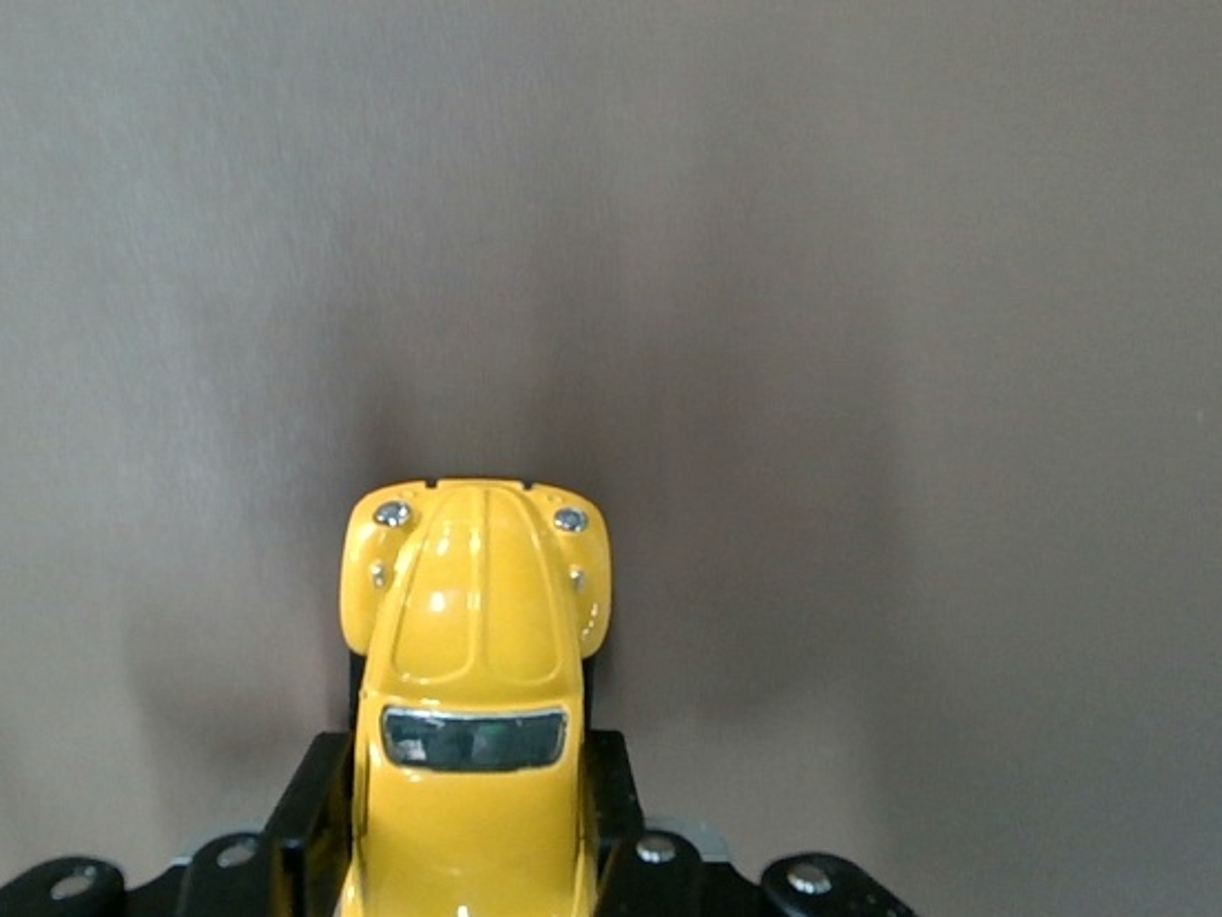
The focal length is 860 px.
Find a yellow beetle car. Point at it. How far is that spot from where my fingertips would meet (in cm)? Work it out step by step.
Where the fingertips would meet: at (466, 777), depth ≈ 16.4 cm
Yellow beetle car: at (474, 729), depth ≈ 13.4 cm
Forward = object depth - fingertip depth = 13.4 - 16.4 = -3.0 cm
Right of the fingertips ≈ 0.3 cm
Down from the fingertips ≈ -1.9 cm
Distance = √(forward² + right² + down²) = √((-3.0)² + 0.3² + (-1.9)²) = 3.6 cm
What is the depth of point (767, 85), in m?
0.161
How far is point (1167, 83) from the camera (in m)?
0.169
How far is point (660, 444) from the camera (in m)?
0.167
